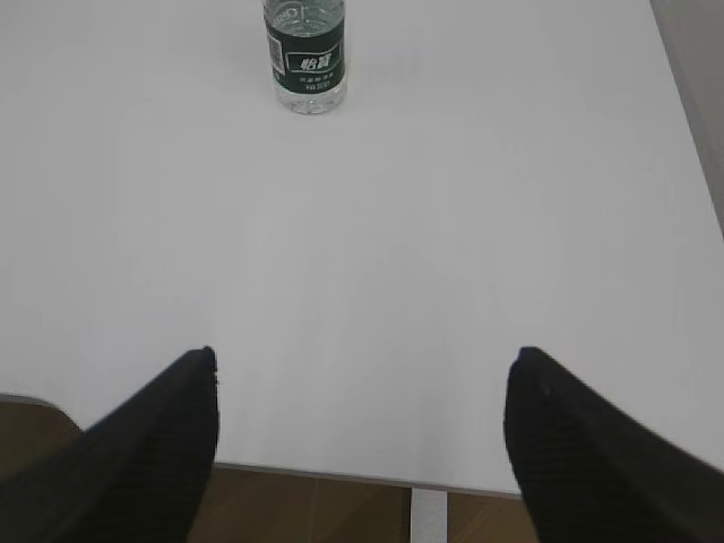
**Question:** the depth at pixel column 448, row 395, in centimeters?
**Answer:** approx. 34.0 centimeters

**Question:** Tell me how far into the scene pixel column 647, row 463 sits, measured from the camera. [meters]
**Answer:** approx. 0.075 meters

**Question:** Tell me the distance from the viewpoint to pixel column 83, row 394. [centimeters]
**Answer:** approx. 32.9 centimeters

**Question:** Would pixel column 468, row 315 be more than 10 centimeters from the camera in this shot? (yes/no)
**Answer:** yes

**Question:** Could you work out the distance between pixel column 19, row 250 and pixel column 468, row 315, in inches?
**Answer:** approx. 12.0 inches

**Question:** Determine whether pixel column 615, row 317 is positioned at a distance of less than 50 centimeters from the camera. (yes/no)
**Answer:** yes

